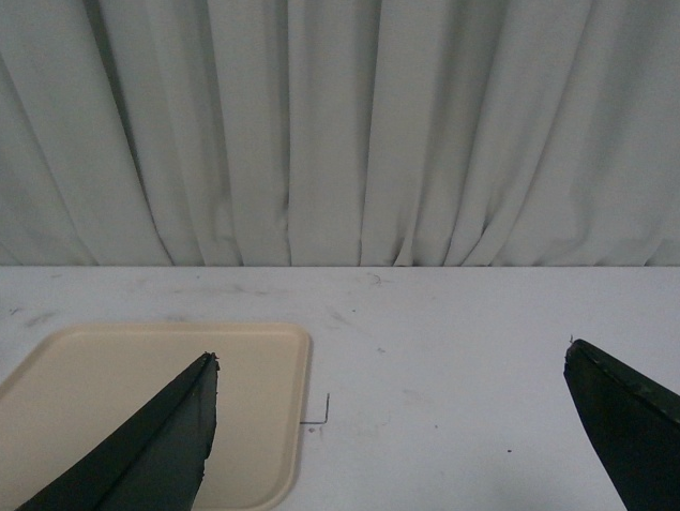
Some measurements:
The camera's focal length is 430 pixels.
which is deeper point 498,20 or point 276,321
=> point 276,321
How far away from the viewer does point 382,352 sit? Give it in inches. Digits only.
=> 18.8
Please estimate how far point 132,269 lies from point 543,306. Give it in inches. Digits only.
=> 22.9
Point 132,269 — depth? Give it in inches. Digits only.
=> 25.0
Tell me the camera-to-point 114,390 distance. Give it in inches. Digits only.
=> 16.9
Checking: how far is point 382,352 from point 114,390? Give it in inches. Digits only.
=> 11.2
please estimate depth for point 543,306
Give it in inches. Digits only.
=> 21.5
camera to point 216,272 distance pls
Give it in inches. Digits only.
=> 24.6
